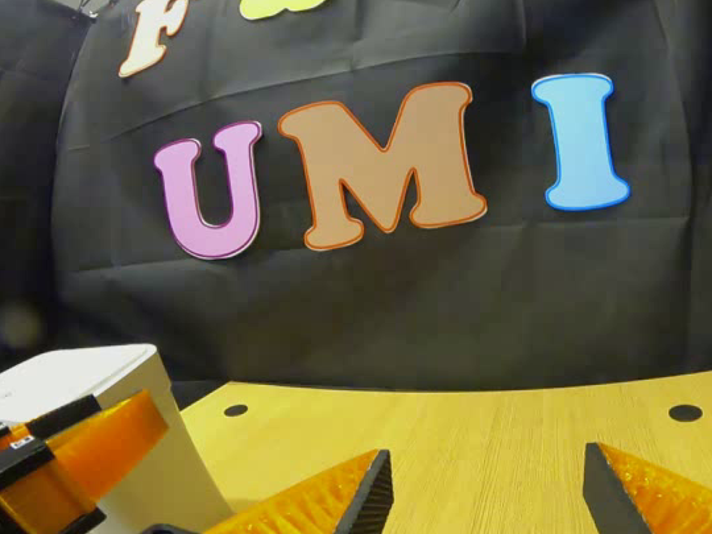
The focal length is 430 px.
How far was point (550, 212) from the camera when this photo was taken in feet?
2.462

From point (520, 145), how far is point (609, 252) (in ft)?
0.954

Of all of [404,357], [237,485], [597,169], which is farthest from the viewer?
[404,357]

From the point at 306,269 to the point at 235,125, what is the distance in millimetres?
410

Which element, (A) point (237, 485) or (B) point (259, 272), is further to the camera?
(B) point (259, 272)

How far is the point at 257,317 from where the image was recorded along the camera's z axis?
950mm

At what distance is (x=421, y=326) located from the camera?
0.853 metres

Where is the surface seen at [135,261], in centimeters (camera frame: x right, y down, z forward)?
(-59.4, -2.8, 104.5)

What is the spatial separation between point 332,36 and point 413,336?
77.5 cm

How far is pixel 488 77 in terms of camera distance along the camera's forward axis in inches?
30.20

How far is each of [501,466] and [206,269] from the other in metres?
0.773

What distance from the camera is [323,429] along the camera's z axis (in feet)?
2.430

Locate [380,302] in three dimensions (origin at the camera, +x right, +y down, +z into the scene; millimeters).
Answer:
(49, 80, 872)

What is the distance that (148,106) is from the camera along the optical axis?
3.361ft

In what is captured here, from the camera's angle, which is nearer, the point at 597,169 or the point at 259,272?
the point at 597,169

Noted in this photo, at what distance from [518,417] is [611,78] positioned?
769 mm

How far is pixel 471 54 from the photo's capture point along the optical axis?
0.774m

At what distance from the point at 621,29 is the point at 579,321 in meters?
0.716

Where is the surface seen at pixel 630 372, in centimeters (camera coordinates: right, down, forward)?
(54.8, 24.0, 72.5)

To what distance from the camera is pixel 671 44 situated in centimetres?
61.3

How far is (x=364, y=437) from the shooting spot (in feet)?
2.266

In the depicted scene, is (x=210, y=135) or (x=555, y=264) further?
(x=210, y=135)

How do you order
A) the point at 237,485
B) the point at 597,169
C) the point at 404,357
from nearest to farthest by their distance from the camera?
the point at 237,485, the point at 597,169, the point at 404,357
